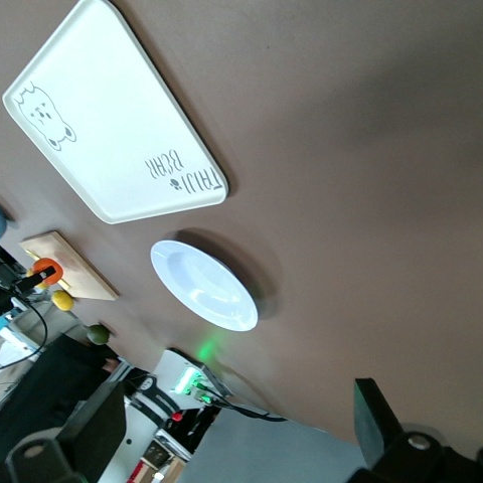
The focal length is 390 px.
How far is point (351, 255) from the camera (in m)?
0.470
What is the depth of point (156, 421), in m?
1.036
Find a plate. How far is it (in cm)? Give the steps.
Position in the image: (199, 281)
Edges: (156, 243), (252, 326)
Span in pixels = sqrt((252 - 156)^2 + (326 - 243)^2) = 127 px
Physical span ≈ 21.4 cm
Distance = focal length * physical span / span in pixels = 390 * 21.4 / 127 = 65.7 cm
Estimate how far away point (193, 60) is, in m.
0.395
